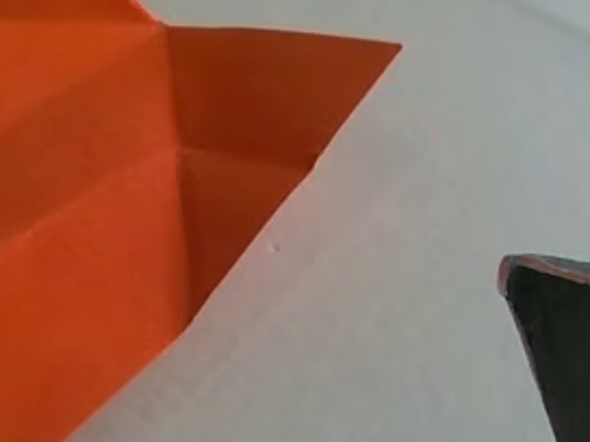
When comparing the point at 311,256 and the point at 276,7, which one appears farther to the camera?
the point at 276,7

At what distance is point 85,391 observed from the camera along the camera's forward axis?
15.7cm

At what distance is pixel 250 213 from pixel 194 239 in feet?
0.045

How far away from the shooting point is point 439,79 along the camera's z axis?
21.7 centimetres

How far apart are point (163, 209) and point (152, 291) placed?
0.072 ft

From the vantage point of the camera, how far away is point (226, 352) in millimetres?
164

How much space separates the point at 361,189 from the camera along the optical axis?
0.192 m

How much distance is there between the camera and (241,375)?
161mm

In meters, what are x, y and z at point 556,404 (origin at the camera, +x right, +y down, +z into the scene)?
(0.029, 0.020, 0.100)

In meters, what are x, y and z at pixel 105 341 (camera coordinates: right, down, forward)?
(-0.037, 0.024, 0.164)

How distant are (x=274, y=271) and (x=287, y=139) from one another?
3.6 cm

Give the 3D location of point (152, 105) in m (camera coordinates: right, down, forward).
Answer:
(-0.034, -0.028, 0.201)

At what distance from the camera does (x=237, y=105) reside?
0.202m

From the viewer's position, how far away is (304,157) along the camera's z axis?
0.196 meters

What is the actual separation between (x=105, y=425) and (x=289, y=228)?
0.190 ft

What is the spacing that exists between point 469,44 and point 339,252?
0.079 m

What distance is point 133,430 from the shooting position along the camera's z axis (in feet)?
0.499

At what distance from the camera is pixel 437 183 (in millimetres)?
196

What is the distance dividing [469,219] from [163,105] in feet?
0.246
